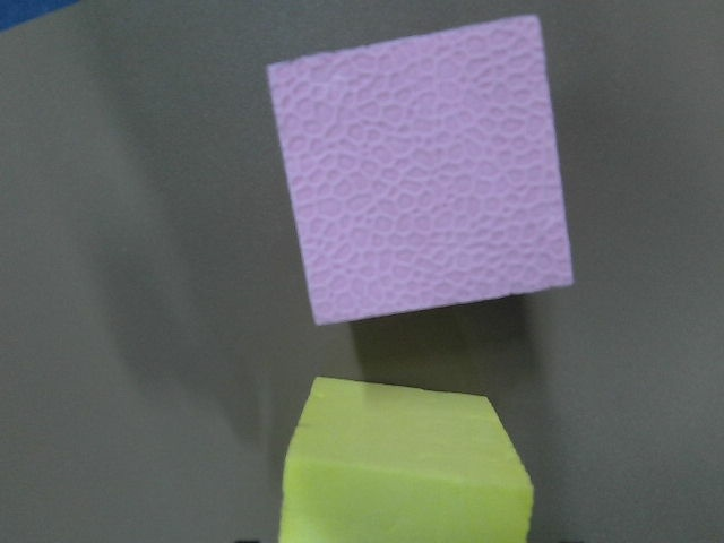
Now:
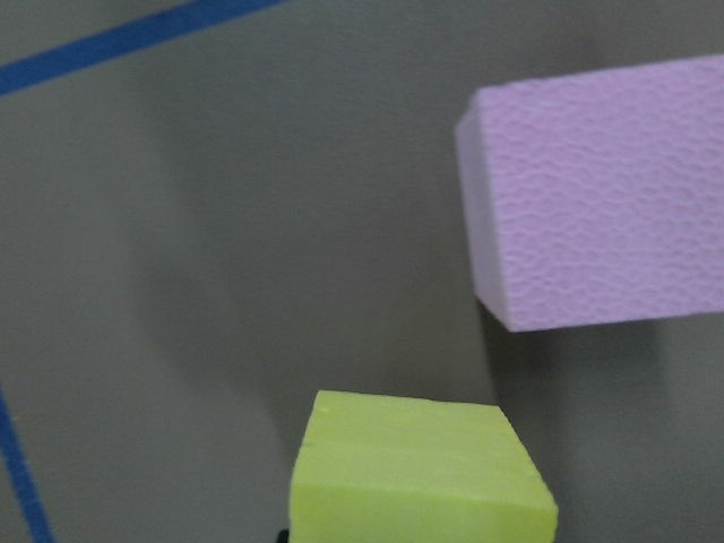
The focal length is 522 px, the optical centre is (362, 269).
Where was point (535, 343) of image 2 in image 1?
[406, 328]
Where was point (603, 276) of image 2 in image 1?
[409, 260]
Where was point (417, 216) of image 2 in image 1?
[277, 200]
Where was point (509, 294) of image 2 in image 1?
[311, 285]
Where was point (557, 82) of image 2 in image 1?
[346, 52]
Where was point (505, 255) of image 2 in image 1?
[306, 241]
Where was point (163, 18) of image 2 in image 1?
out of view
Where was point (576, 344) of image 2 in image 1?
[447, 327]
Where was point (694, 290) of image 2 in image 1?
[504, 271]
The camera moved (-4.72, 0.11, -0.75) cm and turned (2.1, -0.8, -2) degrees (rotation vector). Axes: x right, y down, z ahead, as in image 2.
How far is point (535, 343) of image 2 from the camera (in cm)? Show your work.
Same point in image 1: (406, 328)
Lens distortion: small
Corrected for the turn = (406, 328) rotated by (-2.1, 0.8, 2) degrees = (411, 349)
Parallax in x = 411 - 535 = -124 px
Pixels from centre = 411 - 362 = 49 px
Depth = (focal length * move right - pixels from centre * move ahead) / parallax = (522 * (-4.72) - 49 * (-0.75)) / (-124) = (-2463.84 - (-36.75)) / (-124) = -2427.09 / (-124) = 19.6 cm
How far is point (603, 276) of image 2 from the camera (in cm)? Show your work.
Same point in image 1: (409, 260)
Lens distortion: small
Corrected for the turn = (409, 260) rotated by (-2.1, 0.8, 2) degrees = (416, 281)
Parallax in x = 416 - 603 = -187 px
Pixels from centre = 416 - 362 = 54 px
Depth = (focal length * move right - pixels from centre * move ahead) / parallax = (522 * (-4.72) - 54 * (-0.75)) / (-187) = (-2463.84 - (-40.5)) / (-187) = -2423.34 / (-187) = 13.0 cm
